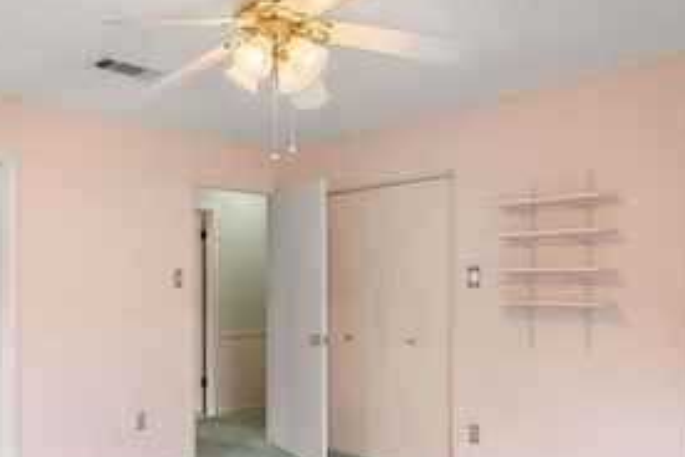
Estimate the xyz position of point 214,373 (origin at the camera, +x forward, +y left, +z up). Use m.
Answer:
(6.06, 1.31, -1.46)

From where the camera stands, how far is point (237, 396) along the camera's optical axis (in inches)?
246

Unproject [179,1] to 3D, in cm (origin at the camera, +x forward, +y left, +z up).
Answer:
(249, 66, 87)

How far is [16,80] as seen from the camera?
10.7ft

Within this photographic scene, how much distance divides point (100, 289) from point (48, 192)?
693 millimetres

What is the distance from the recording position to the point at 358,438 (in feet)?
15.3

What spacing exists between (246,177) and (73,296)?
1.68 metres

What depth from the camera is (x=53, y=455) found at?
349 centimetres

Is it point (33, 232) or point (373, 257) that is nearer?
point (33, 232)

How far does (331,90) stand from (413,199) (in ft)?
3.50

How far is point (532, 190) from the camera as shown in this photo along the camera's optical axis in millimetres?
3953

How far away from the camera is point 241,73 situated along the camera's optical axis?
2.25m

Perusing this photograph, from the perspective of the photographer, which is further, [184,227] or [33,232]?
[184,227]

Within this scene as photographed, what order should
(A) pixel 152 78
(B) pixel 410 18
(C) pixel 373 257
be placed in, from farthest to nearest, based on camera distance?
(C) pixel 373 257 > (A) pixel 152 78 > (B) pixel 410 18

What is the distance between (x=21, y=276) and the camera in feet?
11.4

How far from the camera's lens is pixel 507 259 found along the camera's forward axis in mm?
4001

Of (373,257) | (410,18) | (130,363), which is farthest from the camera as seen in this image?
(373,257)

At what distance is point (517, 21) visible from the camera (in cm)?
299

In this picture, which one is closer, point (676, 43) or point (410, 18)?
point (410, 18)

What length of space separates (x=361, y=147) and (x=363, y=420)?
199 cm

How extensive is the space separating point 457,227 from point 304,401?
1577 millimetres

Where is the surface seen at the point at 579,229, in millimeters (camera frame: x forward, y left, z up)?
(3703, -1202, -40)

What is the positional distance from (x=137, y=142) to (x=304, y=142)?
4.52ft
